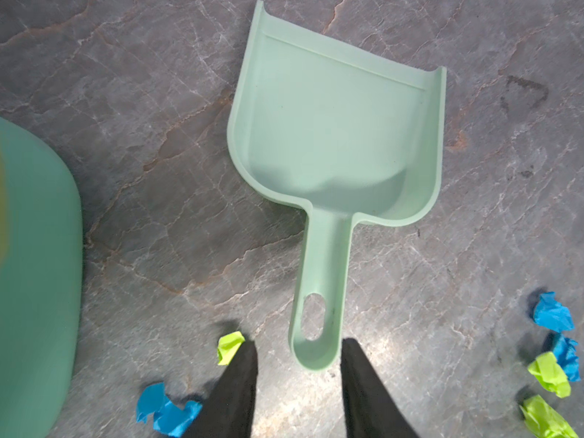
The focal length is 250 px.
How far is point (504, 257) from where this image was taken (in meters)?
0.20

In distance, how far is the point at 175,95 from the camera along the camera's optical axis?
0.17m

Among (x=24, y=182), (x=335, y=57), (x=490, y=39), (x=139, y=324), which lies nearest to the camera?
(x=24, y=182)

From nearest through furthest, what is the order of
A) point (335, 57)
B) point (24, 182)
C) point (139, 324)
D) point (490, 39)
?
point (24, 182), point (139, 324), point (335, 57), point (490, 39)

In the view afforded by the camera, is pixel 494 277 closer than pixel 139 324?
No

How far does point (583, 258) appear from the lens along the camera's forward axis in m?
0.21

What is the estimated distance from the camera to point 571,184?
20.8 centimetres

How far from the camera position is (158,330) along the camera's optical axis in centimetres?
16.1

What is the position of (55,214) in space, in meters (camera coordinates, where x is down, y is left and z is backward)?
(-0.002, 0.120, -0.126)

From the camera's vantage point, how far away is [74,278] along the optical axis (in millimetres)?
143

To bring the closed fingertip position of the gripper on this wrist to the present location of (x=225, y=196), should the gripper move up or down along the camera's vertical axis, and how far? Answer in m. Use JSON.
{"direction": "up", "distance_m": 0.064}

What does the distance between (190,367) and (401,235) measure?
17.0 centimetres

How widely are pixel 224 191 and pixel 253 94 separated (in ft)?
0.22

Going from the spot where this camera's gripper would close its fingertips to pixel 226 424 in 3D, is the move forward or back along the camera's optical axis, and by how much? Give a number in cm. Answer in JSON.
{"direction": "back", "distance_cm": 3.1}

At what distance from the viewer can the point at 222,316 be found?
167mm

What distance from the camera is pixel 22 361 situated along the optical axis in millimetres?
107

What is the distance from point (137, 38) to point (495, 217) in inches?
11.53

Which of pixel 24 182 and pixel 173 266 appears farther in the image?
pixel 173 266

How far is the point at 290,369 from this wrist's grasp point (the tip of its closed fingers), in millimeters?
90

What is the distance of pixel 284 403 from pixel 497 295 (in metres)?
0.18

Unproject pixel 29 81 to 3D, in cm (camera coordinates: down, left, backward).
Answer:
(-8.1, 16.6, -15.6)

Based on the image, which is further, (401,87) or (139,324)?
(401,87)

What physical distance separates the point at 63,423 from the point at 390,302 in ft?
0.73

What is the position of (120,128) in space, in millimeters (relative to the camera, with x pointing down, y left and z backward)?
(-56, 112, -163)

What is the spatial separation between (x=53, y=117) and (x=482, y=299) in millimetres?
327

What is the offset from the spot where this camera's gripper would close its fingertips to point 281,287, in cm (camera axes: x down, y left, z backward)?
(-0.5, 0.7, -7.8)

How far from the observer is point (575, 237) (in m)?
0.21
